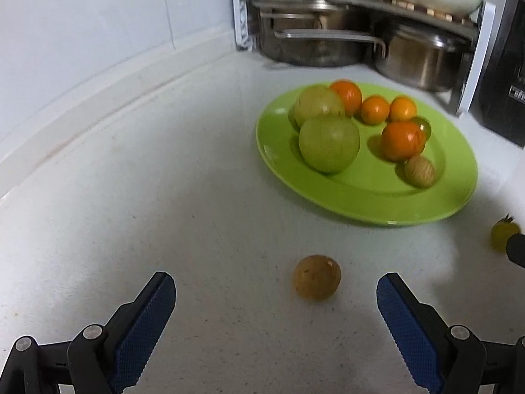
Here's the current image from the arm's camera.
Q: How far are the green plate at (369, 204) and the yellow-green tomato at (503, 234) from each other in inches? Format: JSON
A: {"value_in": 5}
Q: From this photo, how wide is the small brown round fruit at (317, 278) in inches? Format: JSON
A: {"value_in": 1}
Q: Work out how far the small brown round fruit at (317, 278) is from the camera's viewpoint. (in inches) Format: JSON
A: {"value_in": 6}
